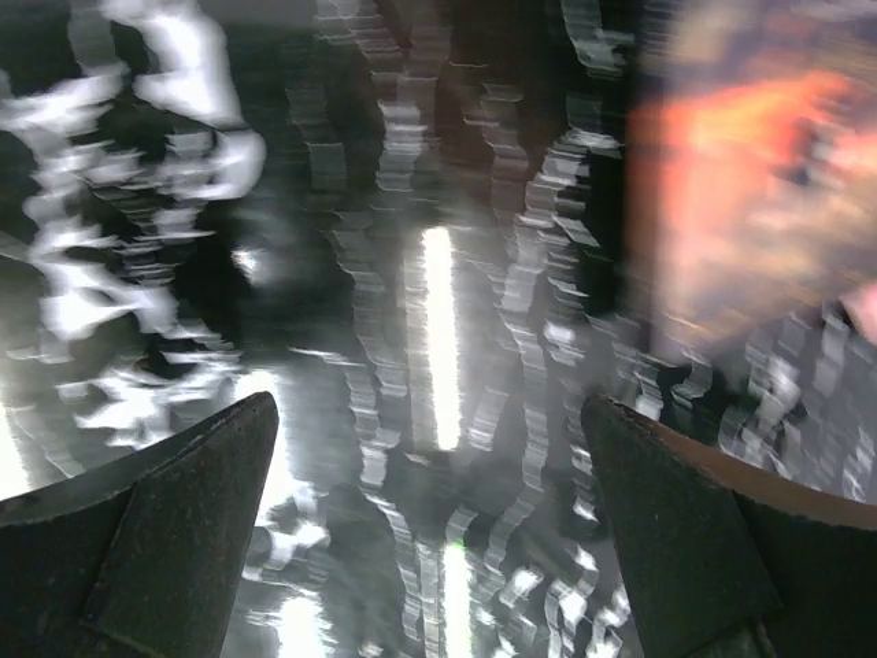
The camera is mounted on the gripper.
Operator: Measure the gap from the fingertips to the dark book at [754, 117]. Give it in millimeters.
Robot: It's 156 mm.
